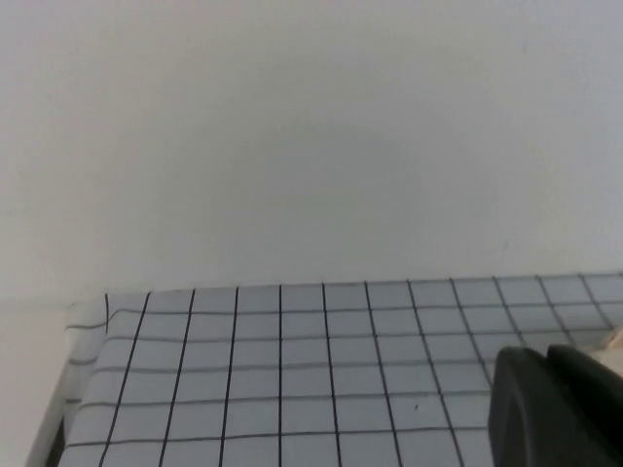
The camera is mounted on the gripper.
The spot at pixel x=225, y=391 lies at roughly 0.56m from the camera.
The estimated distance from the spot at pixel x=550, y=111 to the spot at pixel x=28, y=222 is 0.55m.
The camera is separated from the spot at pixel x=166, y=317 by 0.65m.
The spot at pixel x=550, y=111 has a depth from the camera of 0.57m.
